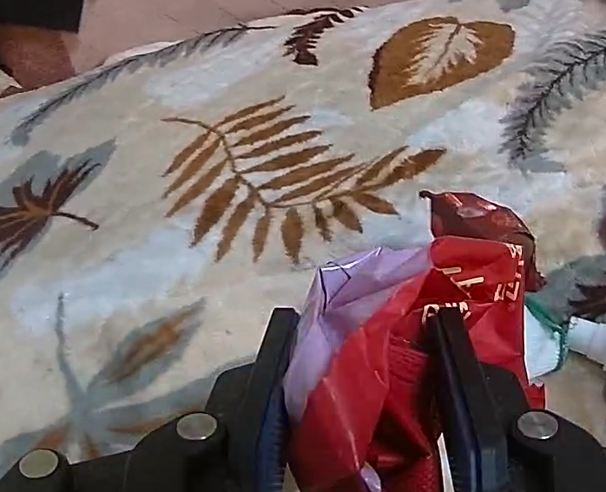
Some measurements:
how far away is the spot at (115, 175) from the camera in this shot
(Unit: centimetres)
Approximately 32.1 centimetres.
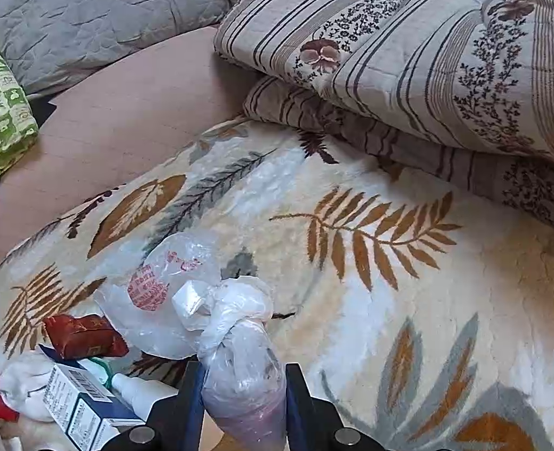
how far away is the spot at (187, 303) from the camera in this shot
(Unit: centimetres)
Approximately 11.5 centimetres.
